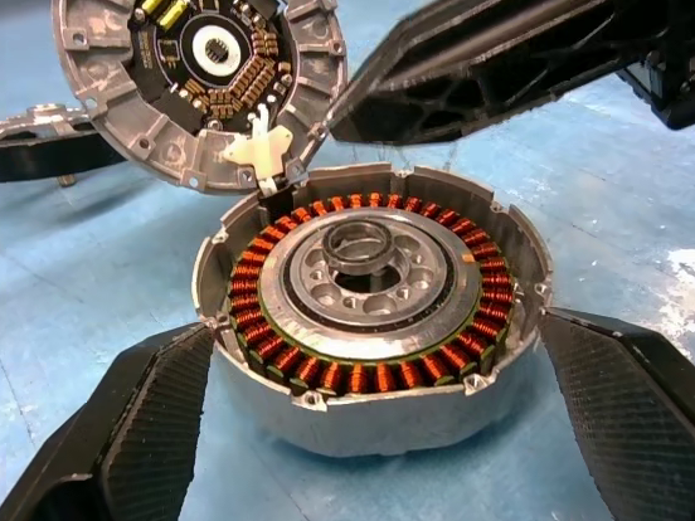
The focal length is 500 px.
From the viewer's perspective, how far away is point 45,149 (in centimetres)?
18.4

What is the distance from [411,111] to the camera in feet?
0.353

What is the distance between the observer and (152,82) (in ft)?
0.488

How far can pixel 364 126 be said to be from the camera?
0.387ft

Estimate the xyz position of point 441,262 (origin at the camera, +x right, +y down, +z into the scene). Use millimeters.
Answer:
(26, 1, 140)

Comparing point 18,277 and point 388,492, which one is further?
point 18,277

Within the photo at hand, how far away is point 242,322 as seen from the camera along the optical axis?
0.131 meters

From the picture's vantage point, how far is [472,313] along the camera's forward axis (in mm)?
129

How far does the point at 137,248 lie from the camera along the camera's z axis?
19.8 centimetres

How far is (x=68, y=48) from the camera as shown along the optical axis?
5.11 inches

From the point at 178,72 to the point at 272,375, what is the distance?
3.92 inches

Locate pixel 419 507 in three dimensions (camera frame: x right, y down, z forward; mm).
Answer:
(18, 63, 125)

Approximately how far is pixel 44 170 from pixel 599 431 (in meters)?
0.201

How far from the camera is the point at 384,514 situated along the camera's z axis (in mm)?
124

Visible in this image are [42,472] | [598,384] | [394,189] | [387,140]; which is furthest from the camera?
[394,189]

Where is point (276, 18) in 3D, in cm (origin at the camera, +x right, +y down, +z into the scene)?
(-2.5, -8.5, 17.2)

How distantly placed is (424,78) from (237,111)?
83 millimetres

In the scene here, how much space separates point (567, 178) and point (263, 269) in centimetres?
15.7

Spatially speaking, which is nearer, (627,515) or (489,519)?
(627,515)

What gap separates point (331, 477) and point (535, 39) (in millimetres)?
113

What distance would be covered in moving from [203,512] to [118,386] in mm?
69

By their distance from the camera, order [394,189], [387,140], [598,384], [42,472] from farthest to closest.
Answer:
[394,189] > [387,140] > [598,384] > [42,472]

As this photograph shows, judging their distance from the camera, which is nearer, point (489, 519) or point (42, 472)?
point (42, 472)
